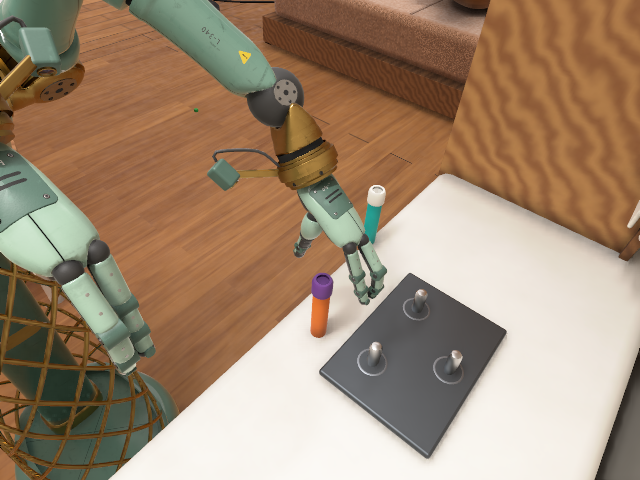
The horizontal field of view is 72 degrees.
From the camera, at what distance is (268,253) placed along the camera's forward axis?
1.85 m

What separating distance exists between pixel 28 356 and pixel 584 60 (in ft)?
3.70

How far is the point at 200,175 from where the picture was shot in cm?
219.3

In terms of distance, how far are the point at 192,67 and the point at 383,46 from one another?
128.9 cm

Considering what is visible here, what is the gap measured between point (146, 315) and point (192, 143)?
1111 mm

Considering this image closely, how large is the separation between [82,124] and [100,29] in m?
1.39

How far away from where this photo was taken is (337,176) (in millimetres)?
2246

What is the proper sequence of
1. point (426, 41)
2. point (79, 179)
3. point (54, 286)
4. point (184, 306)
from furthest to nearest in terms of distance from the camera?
point (426, 41) → point (79, 179) → point (184, 306) → point (54, 286)

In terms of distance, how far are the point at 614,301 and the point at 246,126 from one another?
218.1cm

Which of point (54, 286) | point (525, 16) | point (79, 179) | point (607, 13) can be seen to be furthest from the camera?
point (79, 179)

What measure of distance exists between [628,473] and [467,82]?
672 millimetres

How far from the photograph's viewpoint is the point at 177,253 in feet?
5.99

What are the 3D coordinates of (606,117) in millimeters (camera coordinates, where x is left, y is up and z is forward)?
(-420, 179, 649)

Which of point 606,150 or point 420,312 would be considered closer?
point 420,312

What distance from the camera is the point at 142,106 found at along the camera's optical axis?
8.608 feet

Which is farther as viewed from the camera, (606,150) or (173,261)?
(173,261)

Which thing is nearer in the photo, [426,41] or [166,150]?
[166,150]

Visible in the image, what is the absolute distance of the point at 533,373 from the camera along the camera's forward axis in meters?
0.58

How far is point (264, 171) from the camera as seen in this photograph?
441mm

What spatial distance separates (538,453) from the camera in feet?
1.66

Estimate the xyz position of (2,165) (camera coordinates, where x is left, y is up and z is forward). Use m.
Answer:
(0.165, 0.039, 0.231)

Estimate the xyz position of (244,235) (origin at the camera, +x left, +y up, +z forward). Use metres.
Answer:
(0.327, 0.019, 1.918)

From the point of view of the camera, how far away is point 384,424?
20.23 inches
